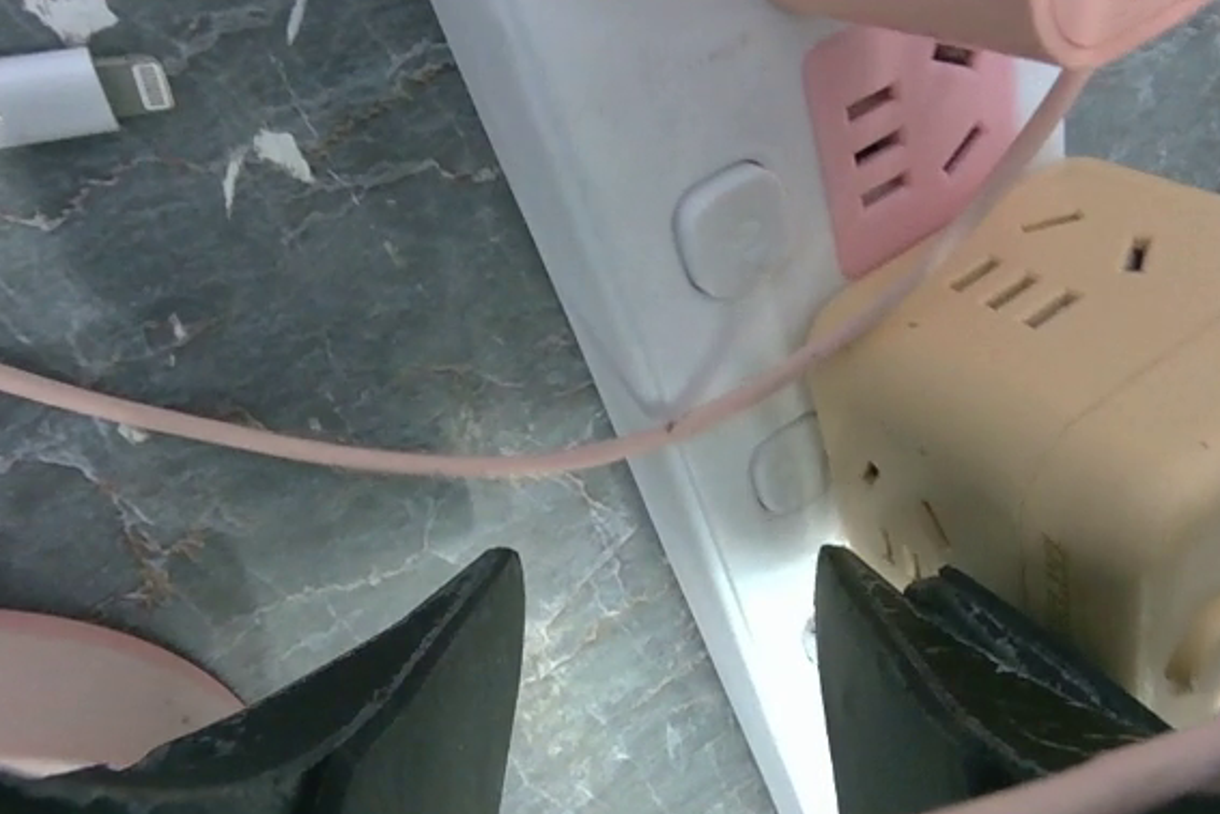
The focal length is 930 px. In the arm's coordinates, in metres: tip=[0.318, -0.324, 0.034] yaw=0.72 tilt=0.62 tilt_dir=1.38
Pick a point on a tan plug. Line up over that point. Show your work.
Tan plug: at (1135, 416)
Where the gripper would land: (648, 551)
Gap right in the picture ≈ 0.025 m
Gap up in the picture ≈ 0.046 m
Picture right, in the arm's axes = (cos(yaw), sin(yaw)) = (cos(0.72), sin(0.72)) = (0.752, 0.659)
Picture up, in the arm's axes = (-sin(yaw), cos(yaw)) = (-0.659, 0.752)
Move = gap right × picture right + gap up × picture up = 0.025 × (0.752, 0.659) + 0.046 × (-0.659, 0.752) = (-0.012, 0.051) m
Goal = tip + move = (0.318, -0.324) + (-0.012, 0.051) = (0.306, -0.273) m
Distance to move = √((-0.012)² + 0.051²) = 0.052 m
Lined up before the move (within 0.02 m)? 0.052 ≥ 0.02, so no
